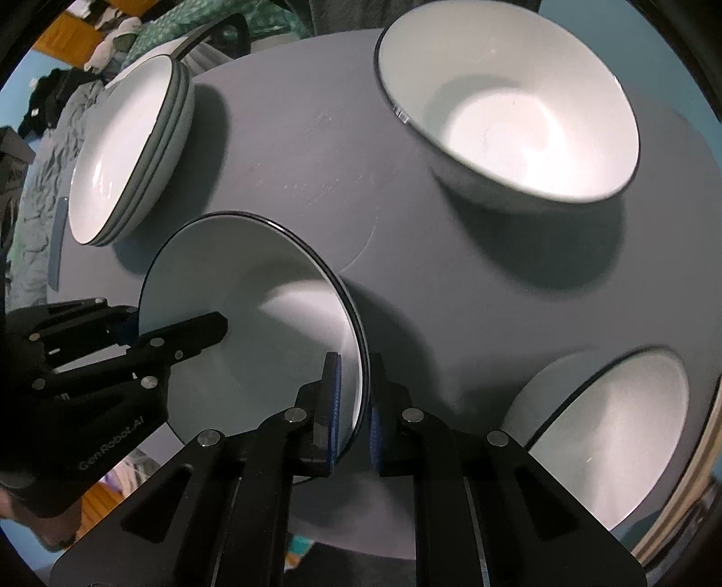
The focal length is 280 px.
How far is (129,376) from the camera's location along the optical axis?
0.302ft

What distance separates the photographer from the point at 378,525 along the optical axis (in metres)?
0.174

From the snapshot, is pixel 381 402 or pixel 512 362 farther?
pixel 512 362

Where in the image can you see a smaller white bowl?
(609,429)

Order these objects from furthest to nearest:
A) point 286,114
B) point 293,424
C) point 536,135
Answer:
point 286,114, point 536,135, point 293,424

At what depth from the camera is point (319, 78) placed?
15.3 centimetres

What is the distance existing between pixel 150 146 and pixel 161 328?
0.117m

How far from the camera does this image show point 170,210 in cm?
18.3

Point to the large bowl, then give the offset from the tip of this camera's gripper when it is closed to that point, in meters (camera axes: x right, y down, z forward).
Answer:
(510, 100), offset (0.101, -0.160, -0.007)

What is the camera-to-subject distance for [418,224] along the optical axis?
0.496 feet

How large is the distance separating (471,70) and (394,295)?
152 mm

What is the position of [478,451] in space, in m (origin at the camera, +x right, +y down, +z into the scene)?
(0.036, 0.045, 0.063)

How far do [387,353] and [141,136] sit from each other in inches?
13.07

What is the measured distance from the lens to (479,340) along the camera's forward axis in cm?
15.0

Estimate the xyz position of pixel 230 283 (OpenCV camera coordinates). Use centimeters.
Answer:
(-6.9, -0.6, 15.0)

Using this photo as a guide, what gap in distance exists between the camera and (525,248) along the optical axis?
0.141 metres

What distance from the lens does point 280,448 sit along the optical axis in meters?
0.062

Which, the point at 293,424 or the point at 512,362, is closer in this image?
the point at 293,424

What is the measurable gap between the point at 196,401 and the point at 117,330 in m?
0.065
